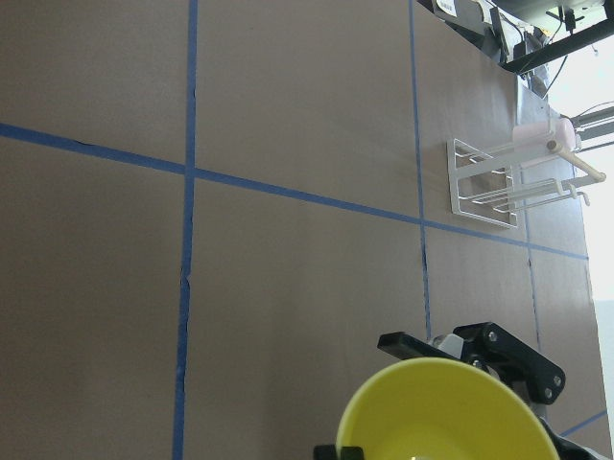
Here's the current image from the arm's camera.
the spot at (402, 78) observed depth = 71.3 cm
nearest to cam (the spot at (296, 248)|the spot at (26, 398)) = the spot at (26, 398)
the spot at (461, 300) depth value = 73.8 cm
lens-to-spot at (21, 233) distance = 32.8 cm
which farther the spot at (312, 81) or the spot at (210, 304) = the spot at (312, 81)
